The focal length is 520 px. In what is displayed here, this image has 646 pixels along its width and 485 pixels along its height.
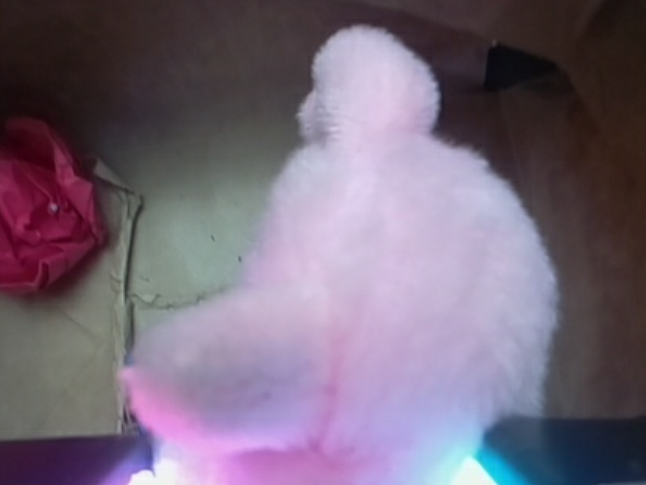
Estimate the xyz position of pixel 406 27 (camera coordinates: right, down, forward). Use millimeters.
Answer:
(32, -81, 201)

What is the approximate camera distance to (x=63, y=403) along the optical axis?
0.637 feet

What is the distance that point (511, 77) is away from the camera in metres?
0.210

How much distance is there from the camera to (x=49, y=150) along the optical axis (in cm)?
17.3

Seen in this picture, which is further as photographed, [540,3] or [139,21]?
[139,21]

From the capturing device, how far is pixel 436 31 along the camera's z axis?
20.4cm

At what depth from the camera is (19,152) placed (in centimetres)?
17.2

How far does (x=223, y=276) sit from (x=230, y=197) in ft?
0.112

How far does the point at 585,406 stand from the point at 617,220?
69mm

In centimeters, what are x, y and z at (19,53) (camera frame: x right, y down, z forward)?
(-10.6, -6.7, 17.4)

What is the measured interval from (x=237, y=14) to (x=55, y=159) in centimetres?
8.2

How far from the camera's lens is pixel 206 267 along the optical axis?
0.210 metres

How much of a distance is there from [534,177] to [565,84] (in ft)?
0.116

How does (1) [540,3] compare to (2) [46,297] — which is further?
(2) [46,297]

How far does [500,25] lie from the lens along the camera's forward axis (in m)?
0.151

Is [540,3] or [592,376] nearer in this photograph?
[540,3]

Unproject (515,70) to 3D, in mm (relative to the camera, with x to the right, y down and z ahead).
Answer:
(74, -66, 207)

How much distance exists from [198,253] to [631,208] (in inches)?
6.31

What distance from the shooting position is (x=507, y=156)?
21.4cm

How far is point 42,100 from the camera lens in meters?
0.202

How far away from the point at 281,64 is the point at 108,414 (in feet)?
0.515
